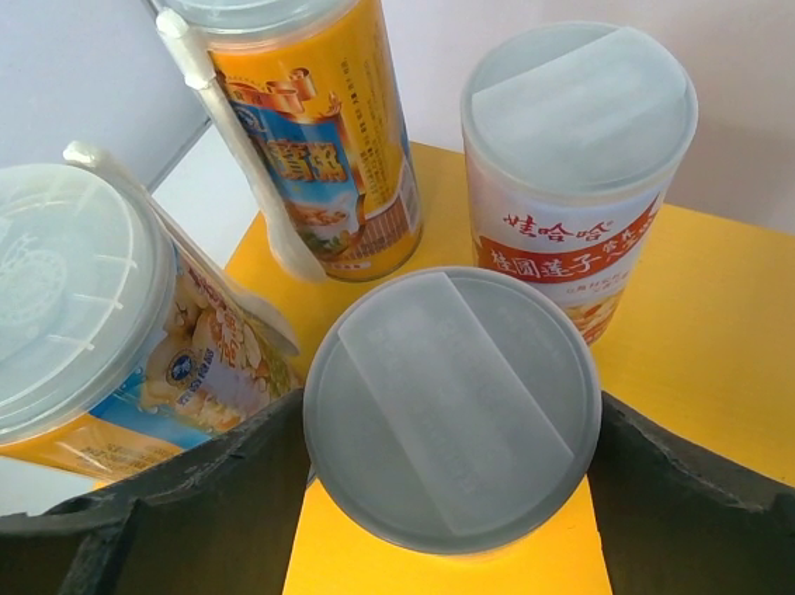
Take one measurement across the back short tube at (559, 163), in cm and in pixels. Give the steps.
Real span ~ 6.4 cm
Endpoints: (461, 119), (659, 208)
Apparent span = sqrt((659 - 461)**2 + (208 - 119)**2) = 217 px
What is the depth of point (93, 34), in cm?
67.1
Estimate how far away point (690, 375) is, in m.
0.24
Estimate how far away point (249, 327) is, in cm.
17.0
